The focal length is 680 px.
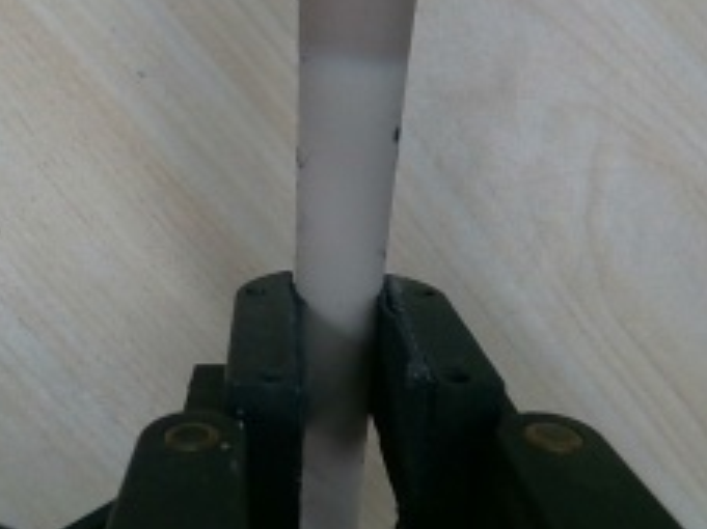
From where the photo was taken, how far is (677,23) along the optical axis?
0.153m

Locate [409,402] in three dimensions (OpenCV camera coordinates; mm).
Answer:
(6, 16, 77)

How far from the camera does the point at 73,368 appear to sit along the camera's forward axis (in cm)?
13.3

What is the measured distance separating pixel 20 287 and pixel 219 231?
4.2cm

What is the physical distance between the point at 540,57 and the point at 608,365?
0.067 metres

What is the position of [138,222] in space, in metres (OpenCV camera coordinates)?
(-0.044, -0.009, 0.135)

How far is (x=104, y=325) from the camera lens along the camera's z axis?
0.134 m

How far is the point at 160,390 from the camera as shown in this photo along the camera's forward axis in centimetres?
13.6

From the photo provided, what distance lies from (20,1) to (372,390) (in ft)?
0.340

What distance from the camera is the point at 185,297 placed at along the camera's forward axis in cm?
13.7

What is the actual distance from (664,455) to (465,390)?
0.342 ft

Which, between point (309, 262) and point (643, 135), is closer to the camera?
point (309, 262)

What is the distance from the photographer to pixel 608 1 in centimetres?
15.0

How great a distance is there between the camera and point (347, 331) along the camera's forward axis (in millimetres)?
91

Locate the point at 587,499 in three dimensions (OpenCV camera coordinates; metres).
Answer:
(0.021, 0.021, 0.063)

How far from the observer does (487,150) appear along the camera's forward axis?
147 millimetres

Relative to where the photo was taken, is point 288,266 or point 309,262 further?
point 288,266

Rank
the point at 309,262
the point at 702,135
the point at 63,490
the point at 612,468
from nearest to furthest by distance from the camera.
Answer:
the point at 612,468, the point at 309,262, the point at 63,490, the point at 702,135

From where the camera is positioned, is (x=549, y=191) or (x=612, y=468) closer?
(x=612, y=468)

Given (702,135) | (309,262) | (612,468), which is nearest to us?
(612,468)

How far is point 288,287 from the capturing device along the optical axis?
9.4 cm

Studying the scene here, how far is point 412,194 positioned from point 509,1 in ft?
0.146

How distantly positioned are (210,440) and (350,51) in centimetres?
4.6
